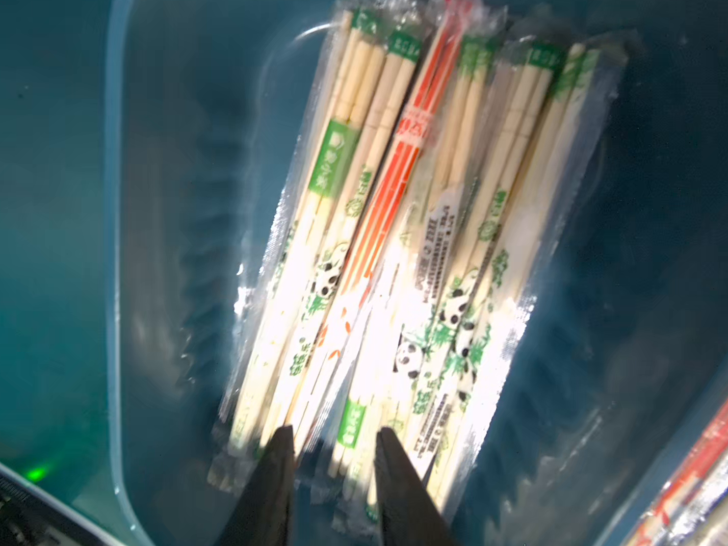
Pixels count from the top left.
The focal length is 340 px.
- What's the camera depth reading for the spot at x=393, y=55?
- Its depth is about 5 inches.
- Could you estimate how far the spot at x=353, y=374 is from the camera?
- Its depth is about 6 inches.
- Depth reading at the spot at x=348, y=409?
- Roughly 7 inches from the viewpoint.
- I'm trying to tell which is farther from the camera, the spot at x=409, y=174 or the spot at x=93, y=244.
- The spot at x=93, y=244 lies farther out.
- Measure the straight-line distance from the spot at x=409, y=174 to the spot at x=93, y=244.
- Approximately 7 inches.
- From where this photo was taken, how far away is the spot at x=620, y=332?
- I'd estimate 5 inches.
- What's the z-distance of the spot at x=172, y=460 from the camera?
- It's roughly 6 inches from the lens.
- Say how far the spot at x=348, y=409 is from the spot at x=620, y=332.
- Just about 4 inches.
